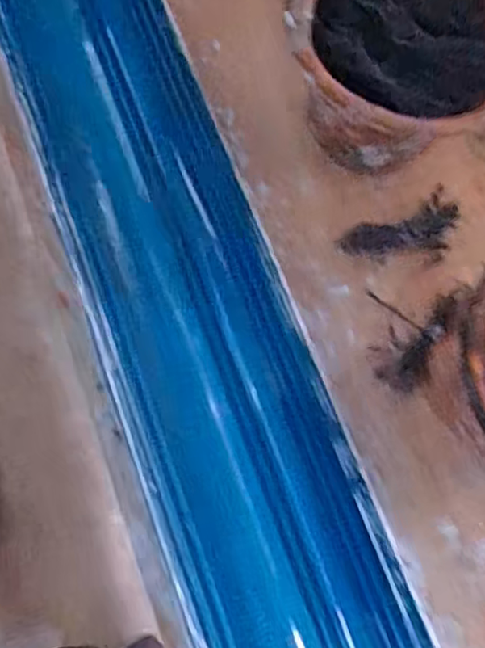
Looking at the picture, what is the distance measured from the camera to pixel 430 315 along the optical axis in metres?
0.695

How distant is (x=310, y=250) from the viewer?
72.8 cm

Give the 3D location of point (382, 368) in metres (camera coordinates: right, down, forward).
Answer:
(0.154, 0.049, 0.681)

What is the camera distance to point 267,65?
0.763 meters

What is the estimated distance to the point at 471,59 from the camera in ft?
2.139

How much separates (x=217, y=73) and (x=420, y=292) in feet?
1.237

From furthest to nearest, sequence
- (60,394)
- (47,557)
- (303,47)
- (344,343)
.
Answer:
(60,394) → (47,557) → (344,343) → (303,47)

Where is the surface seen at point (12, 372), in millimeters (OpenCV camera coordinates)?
(-568, 119, 1556)

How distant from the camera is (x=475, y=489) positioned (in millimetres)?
637

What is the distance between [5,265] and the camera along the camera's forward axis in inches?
63.02

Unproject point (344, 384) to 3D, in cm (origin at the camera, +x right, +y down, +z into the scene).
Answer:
(11.1, 6.6, 67.7)

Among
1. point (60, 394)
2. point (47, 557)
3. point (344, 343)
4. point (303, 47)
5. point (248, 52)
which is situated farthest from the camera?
point (60, 394)

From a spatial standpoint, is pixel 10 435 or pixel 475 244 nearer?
pixel 475 244

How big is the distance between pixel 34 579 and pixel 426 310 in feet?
3.563

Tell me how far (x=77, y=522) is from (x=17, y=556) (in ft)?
0.470

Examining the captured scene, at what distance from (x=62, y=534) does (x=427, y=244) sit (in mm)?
1063

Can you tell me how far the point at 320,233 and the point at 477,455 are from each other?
0.301 meters

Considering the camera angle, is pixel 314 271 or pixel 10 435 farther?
pixel 10 435

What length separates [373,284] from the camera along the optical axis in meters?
0.714

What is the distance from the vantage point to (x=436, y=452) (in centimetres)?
64.7

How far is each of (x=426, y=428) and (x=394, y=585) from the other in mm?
168

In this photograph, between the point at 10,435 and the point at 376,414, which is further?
the point at 10,435

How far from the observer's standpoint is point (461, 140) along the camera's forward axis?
30.05 inches
